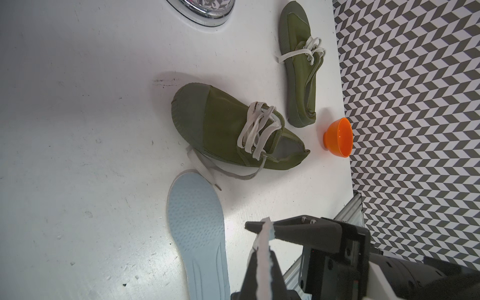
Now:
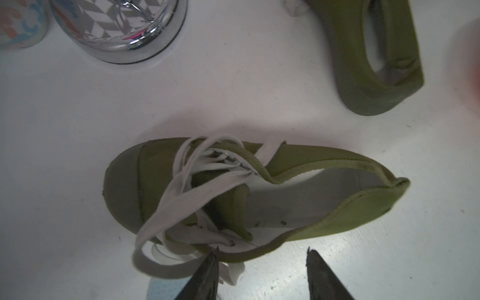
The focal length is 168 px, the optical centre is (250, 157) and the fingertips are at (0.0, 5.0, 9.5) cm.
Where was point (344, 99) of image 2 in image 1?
[288, 114]
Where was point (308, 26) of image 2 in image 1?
[281, 71]
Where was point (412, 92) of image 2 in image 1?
[310, 124]
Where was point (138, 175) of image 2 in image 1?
[208, 102]
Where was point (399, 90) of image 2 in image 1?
[309, 120]
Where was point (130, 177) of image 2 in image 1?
[201, 101]
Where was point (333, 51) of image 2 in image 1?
[291, 91]
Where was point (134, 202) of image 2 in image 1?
[201, 119]
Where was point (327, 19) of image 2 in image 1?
[292, 76]
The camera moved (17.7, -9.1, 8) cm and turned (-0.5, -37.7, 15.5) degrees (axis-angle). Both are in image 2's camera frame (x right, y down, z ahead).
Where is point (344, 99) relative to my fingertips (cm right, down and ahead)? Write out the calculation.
In image 1: (288, 114)
Lens distortion: small
With the camera's turn undone = (288, 114) rotated by (0.5, 37.7, -15.5) degrees = (427, 59)
Disparity in x = 427 - 344 = 83 px
Pixels from centre = 427 - 250 = 177 px
Depth = (focal length · move right - pixels from centre · move ahead) / disparity = (168 · 17.7 - 177 · 8) / 83 = (2973.6 - 1416) / 83 = 1557.6 / 83 = 18.8 cm
Right of the camera ≈ 10.5 cm
Down from the camera ≈ -6.1 cm
From the fingertips = (right, down, depth) - fingertips = (10.5, -6.1, 18.8) - (0.0, 5.0, 9.5) = (10.5, -11.1, 9.3) cm
Between the fingers? no
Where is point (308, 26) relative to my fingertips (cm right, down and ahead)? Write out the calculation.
In image 1: (281, 71)
Lens distortion: small
With the camera's turn undone = (281, 71) rotated by (0.5, 37.7, -15.5) degrees = (393, 9)
Disparity in x = 393 - 308 = 85 px
Pixels from centre = 393 - 250 = 143 px
Depth = (focal length · move right - pixels from centre · move ahead) / disparity = (168 · 17.7 - 143 · 8) / 85 = (2973.6 - 1144) / 85 = 1829.6 / 85 = 21.5 cm
Right of the camera ≈ 7.4 cm
Down from the camera ≈ -15.7 cm
From the fingertips = (right, down, depth) - fingertips = (7.4, -15.7, 21.5) - (0.0, 5.0, 9.5) = (7.4, -20.7, 12.0) cm
Between the fingers? no
